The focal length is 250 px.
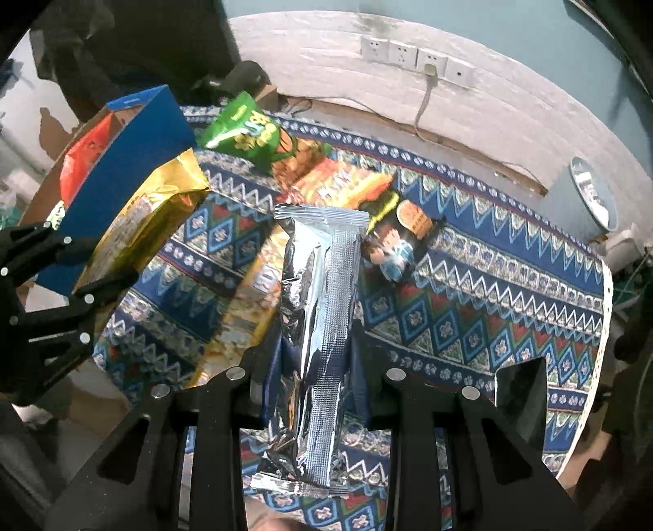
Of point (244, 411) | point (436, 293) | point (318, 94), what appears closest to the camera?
point (244, 411)

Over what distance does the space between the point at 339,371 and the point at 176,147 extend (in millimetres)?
377

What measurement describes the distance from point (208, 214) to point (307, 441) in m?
0.254

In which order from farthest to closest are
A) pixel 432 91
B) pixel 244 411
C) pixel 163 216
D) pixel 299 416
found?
pixel 432 91 > pixel 163 216 > pixel 299 416 > pixel 244 411

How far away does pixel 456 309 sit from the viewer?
225mm

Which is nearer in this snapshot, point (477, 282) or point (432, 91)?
point (477, 282)

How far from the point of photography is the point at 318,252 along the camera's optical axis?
10.4cm

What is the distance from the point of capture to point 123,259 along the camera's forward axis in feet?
0.399

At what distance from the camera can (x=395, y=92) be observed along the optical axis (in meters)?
0.656

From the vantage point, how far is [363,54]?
56.0 centimetres

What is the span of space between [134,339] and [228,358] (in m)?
0.135

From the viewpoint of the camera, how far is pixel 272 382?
0.080 m

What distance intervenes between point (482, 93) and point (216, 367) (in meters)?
0.886

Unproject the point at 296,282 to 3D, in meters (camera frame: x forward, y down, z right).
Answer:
(0.103, 0.007, -0.009)

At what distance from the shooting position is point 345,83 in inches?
27.69

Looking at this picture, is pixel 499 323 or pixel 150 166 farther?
pixel 150 166

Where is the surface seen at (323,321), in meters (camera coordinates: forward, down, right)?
(0.098, 0.022, 0.002)

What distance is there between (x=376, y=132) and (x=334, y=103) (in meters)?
0.204

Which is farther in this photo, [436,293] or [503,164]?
[503,164]

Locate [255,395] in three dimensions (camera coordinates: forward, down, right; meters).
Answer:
(0.070, 0.041, -0.020)

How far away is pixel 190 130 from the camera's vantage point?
0.317 metres

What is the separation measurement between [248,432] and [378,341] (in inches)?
5.91

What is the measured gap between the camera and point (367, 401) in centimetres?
6.8
